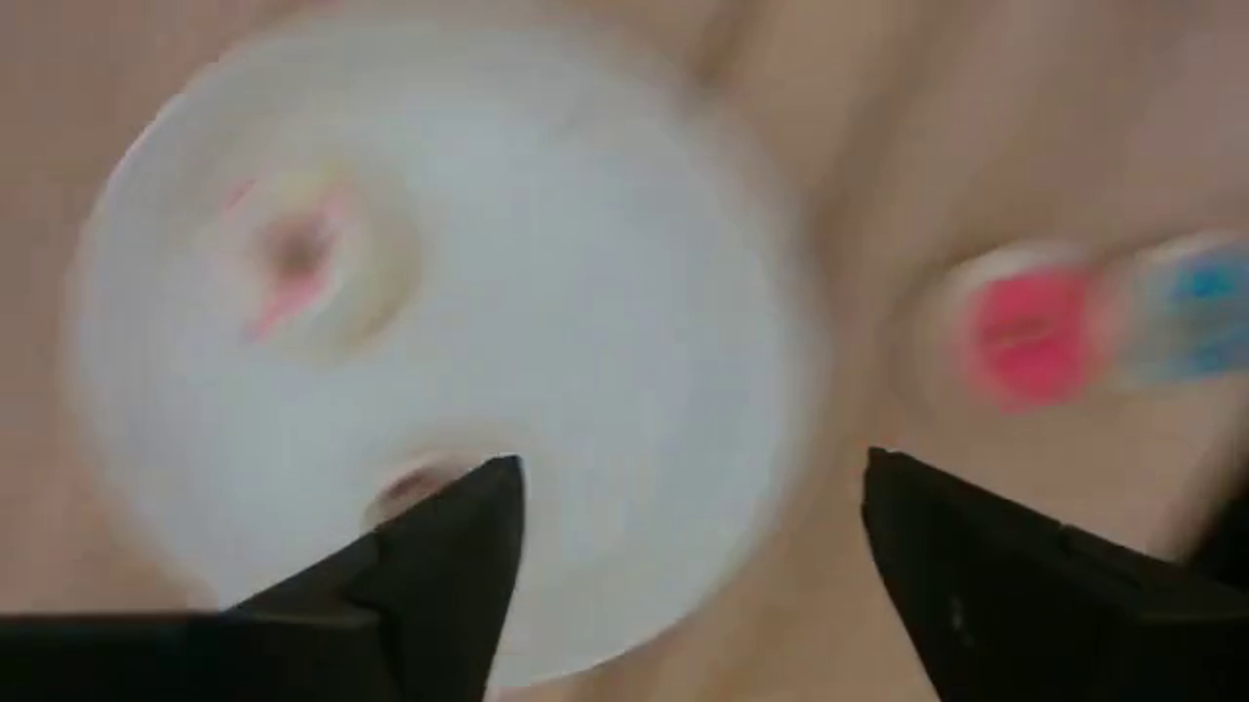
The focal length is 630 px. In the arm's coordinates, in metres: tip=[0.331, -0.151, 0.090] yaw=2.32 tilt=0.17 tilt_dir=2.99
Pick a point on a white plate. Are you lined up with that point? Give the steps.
White plate: at (588, 293)
Spot straight below the gripper: (626, 354)
Error right in the image ≈ -0.011 m
Error up in the image ≈ 0.019 m
Image right, in the arm's axes = (cos(yaw), sin(yaw)) = (cos(2.32), sin(2.32)) = (-0.681, 0.732)
Image up, in the arm's axes = (-sin(yaw), cos(yaw)) = (-0.732, -0.681)
Move = error right * image right + error up * image up = -0.011 * (-0.681, 0.732) + 0.019 * (-0.732, -0.681) = (-0.006, -0.021) m
Target = tip + move = (0.331, -0.151) + (-0.006, -0.021) = (0.325, -0.172) m
Distance to move = sqrt((-0.006)^2 + (-0.021)^2) = 0.022 m
Lined up (within 0.02 m)? 0.022 >= 0.02, so no
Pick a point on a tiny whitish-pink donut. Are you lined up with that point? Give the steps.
Tiny whitish-pink donut: at (295, 242)
Spot straight below the gripper: (626, 354)
Error right in the image ≈ -0.090 m
Error up in the image ≈ 0.035 m
Image right, in the arm's axes = (cos(yaw), sin(yaw)) = (cos(2.32), sin(2.32)) = (-0.681, 0.732)
Image up, in the arm's axes = (-sin(yaw), cos(yaw)) = (-0.732, -0.681)
Move = error right * image right + error up * image up = -0.090 * (-0.681, 0.732) + 0.035 * (-0.732, -0.681) = (0.036, -0.090) m
Target = tip + move = (0.331, -0.151) + (0.036, -0.090) = (0.367, -0.241) m
Distance to move = sqrt(0.036^2 + (-0.090)^2) = 0.097 m
Lined up (within 0.02 m)? 0.097 >= 0.02, so no
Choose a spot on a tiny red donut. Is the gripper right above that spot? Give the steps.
Tiny red donut: at (1025, 332)
Spot straight below the gripper: (626, 354)
Error right in the image ≈ 0.124 m
Error up in the image ≈ 0.005 m
Image right, in the arm's axes = (cos(yaw), sin(yaw)) = (cos(2.32), sin(2.32)) = (-0.681, 0.732)
Image up, in the arm's axes = (-sin(yaw), cos(yaw)) = (-0.732, -0.681)
Move = error right * image right + error up * image up = 0.124 * (-0.681, 0.732) + 0.005 * (-0.732, -0.681) = (-0.088, 0.087) m
Target = tip + move = (0.331, -0.151) + (-0.088, 0.087) = (0.243, -0.064) m
Distance to move = sqrt((-0.088)^2 + 0.087^2) = 0.124 m
Lined up (within 0.02 m)? 0.124 >= 0.02, so no
